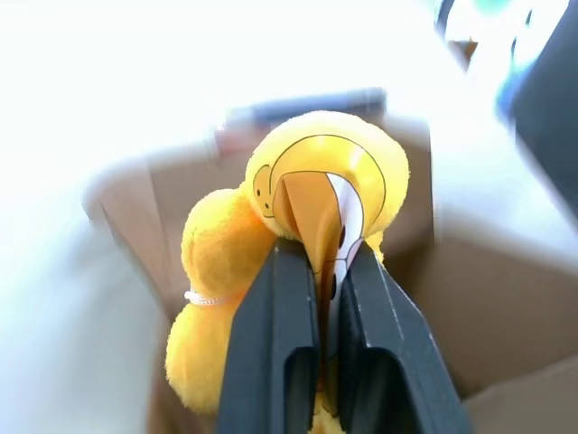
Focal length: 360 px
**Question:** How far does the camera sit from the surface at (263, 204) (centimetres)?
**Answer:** 8 cm

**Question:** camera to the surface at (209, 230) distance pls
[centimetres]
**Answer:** 10 cm

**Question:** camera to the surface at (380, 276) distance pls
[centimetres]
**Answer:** 7 cm

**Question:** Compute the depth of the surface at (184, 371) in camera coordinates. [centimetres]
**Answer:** 10 cm

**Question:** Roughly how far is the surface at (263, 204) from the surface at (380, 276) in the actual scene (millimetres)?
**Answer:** 31 mm

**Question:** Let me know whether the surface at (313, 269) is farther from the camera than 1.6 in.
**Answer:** Yes

